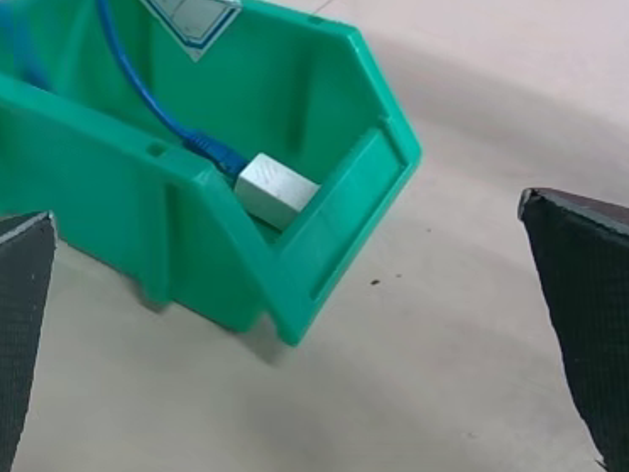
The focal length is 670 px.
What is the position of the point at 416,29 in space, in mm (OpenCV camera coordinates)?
(67, -136, 442)

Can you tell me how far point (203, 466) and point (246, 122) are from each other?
0.152 m

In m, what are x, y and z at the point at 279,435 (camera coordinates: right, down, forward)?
(-0.011, 0.062, 0.213)

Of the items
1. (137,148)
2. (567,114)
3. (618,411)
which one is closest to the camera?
(618,411)

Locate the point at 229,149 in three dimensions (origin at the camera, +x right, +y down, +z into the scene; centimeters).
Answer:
(-3.8, -3.9, 29.4)

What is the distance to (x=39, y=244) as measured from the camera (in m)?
0.090

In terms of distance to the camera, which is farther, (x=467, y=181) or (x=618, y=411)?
(x=467, y=181)

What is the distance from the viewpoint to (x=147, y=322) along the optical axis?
239mm

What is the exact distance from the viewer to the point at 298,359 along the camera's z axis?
0.236 meters

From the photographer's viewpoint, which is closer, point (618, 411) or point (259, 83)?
point (618, 411)

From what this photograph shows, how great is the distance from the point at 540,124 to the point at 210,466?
25.6 centimetres

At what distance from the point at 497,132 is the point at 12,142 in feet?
0.782

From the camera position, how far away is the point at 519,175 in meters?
0.331

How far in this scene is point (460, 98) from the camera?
1.242 feet

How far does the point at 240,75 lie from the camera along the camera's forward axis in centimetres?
28.5

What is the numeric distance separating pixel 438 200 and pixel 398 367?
0.315 ft

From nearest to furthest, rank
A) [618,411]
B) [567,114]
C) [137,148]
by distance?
[618,411] → [137,148] → [567,114]

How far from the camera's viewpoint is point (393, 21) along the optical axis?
0.449 meters

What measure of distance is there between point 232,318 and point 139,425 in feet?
0.157

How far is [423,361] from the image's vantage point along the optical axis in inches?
9.54

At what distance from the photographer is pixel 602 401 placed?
0.086m
